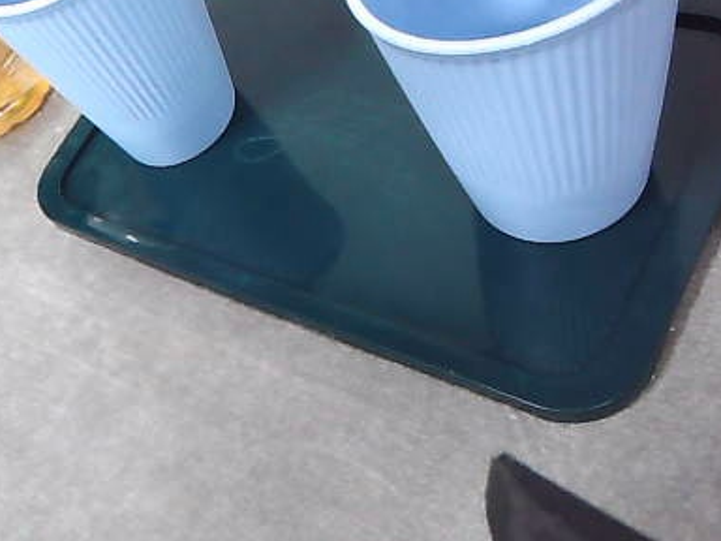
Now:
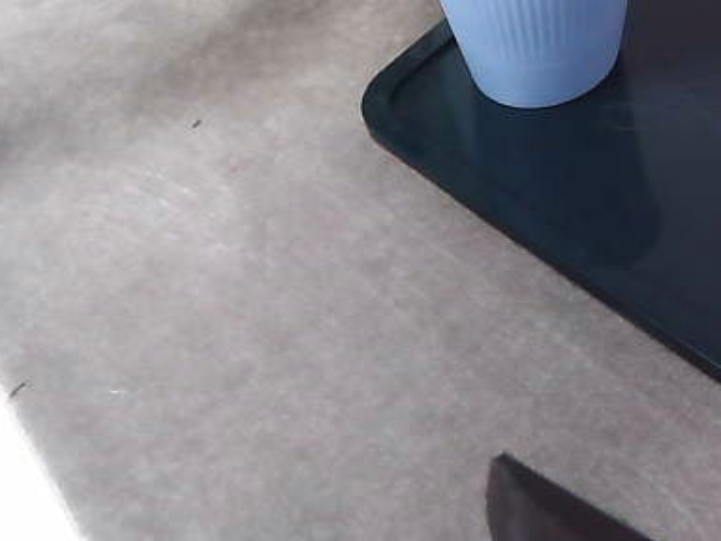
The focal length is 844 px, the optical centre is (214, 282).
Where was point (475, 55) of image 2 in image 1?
[115, 131]
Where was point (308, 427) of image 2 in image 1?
[60, 519]
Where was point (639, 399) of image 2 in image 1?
[322, 391]
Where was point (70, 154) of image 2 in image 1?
out of view
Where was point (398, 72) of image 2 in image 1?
[64, 160]
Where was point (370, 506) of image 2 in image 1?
out of view
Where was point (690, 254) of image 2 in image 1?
[328, 252]
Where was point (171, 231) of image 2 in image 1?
out of view
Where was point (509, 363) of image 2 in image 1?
[215, 396]
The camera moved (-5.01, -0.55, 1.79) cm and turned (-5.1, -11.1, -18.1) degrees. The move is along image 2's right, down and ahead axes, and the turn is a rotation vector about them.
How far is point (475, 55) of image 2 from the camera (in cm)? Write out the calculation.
Same point in image 1: (115, 131)
Lens distortion: small
Without the rotation = (115, 131) rotated by (5.1, 11.1, 18.1) degrees = (341, 55)
Disparity in x = 341 - 475 = -134 px
Pixels from centre = 341 - 214 = 127 px
Depth = (focal length * move right - pixels from centre * move ahead) / disparity = (844 * (-5.01) - 127 * 1.79) / (-134) = (-4228.44 - 227.33) / (-134) = -4455.77 / (-134) = 33.3 cm
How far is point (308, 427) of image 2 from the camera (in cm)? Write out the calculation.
Same point in image 1: (60, 519)
Lens distortion: small
Without the rotation = (60, 519) rotated by (5.1, 11.1, 18.1) degrees = (172, 405)
Disparity in x = 172 - 308 = -136 px
Pixels from centre = 172 - 214 = -42 px
Depth = (focal length * move right - pixels from centre * move ahead) / disparity = (844 * (-5.01) - (-42) * 1.79) / (-136) = (-4228.44 - (-75.18)) / (-136) = -4153.26 / (-136) = 30.5 cm
